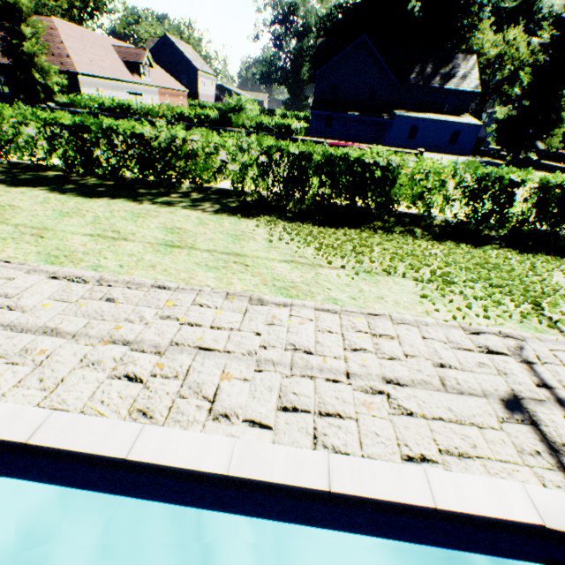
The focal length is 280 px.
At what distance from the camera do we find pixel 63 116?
26.3 feet

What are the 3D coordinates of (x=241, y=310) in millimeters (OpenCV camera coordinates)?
(-603, 409, 4152)

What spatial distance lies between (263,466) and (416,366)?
2251 millimetres

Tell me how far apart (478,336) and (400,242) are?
3401mm

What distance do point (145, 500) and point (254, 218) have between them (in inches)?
245

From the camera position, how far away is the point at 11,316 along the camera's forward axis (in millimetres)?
3574

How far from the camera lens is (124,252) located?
5.28 metres

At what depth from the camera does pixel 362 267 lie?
18.9ft

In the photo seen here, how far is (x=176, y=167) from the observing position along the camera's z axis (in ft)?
28.1

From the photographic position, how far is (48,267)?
15.1 ft

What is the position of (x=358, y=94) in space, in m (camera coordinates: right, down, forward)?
(10.01, -24.59, 37.03)

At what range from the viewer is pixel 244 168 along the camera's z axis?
914 centimetres

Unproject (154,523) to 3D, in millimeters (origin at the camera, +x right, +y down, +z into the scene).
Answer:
(-1393, 2636, 3084)

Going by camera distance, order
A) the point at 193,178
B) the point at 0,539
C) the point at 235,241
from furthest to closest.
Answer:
the point at 193,178
the point at 235,241
the point at 0,539

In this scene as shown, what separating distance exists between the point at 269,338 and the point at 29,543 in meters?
4.30

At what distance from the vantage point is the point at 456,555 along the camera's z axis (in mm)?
2762

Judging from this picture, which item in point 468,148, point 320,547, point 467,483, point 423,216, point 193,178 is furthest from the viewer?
point 468,148

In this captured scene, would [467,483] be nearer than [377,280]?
Yes

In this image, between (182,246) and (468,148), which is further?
(468,148)

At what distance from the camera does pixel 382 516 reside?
248cm

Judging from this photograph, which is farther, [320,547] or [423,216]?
[423,216]

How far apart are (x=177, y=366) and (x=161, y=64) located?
64.2 m

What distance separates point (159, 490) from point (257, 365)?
4.77 ft
